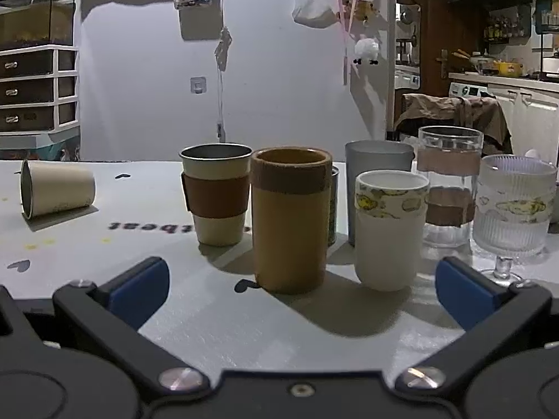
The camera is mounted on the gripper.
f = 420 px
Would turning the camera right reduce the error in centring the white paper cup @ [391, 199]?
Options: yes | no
yes

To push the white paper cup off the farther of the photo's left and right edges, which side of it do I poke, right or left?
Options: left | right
right

